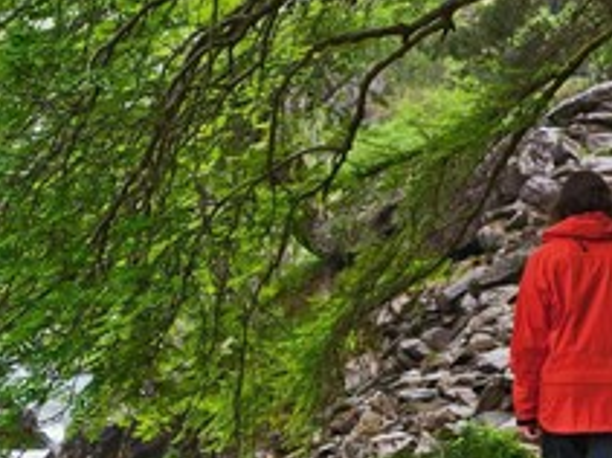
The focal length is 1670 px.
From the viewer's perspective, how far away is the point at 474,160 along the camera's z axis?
9462 millimetres

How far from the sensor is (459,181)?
31.0ft

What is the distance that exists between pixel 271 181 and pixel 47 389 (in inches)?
59.8

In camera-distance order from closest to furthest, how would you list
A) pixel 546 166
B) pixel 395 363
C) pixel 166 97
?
1. pixel 166 97
2. pixel 395 363
3. pixel 546 166

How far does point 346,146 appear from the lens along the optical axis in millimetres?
8744

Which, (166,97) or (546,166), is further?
(546,166)

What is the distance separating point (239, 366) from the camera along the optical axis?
8.73 m

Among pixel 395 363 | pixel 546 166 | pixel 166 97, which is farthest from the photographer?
pixel 546 166

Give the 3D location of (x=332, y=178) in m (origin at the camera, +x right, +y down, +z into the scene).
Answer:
(0.13, -0.26, 8.73)

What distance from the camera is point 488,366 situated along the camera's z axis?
55.7ft

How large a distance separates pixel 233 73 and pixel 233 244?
1119 mm

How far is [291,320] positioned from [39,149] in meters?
2.69

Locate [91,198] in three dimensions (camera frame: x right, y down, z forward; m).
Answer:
(-0.99, -0.14, 7.68)

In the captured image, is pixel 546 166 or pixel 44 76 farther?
pixel 546 166

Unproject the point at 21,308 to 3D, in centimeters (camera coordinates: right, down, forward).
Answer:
(-131, 36, 761)

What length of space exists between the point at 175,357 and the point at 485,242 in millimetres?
12294

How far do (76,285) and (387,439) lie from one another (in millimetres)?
8629

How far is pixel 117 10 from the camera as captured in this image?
26.0ft

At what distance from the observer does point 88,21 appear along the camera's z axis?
7527 mm

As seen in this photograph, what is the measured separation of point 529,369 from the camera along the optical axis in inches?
306

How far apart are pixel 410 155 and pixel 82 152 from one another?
2.53 m

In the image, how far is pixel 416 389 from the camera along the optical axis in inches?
672
